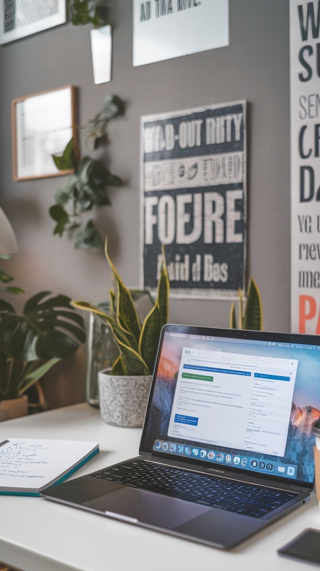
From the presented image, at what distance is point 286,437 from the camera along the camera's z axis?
40.0 inches

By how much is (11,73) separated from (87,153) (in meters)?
0.56

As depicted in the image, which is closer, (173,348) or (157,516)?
(157,516)

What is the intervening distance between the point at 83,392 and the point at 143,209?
65cm

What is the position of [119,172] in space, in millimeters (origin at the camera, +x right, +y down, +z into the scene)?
(-123, -348, 1814)

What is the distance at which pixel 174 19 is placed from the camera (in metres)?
1.65

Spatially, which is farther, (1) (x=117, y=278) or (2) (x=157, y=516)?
(1) (x=117, y=278)

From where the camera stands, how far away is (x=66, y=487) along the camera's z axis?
0.99 m

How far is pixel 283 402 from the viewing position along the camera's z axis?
3.41ft

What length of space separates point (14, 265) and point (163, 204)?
0.78 meters

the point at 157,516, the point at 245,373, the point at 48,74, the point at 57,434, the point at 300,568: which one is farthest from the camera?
the point at 48,74

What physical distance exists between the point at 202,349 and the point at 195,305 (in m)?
0.45

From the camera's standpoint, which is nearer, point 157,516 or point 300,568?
point 300,568

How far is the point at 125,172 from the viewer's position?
180 cm

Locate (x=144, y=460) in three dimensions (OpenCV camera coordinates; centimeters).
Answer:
(-3, 34, 115)

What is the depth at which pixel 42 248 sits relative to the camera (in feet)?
6.84

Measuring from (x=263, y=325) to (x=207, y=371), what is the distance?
377 mm

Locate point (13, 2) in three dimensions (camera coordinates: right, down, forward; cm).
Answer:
(-53, -103, 216)

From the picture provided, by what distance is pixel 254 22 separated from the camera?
4.85 ft

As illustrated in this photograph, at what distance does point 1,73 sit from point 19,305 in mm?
875

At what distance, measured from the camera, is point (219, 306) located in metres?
1.58

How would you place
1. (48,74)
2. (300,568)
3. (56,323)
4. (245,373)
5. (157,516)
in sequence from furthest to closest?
1. (48,74)
2. (56,323)
3. (245,373)
4. (157,516)
5. (300,568)

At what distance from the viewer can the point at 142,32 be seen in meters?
1.73
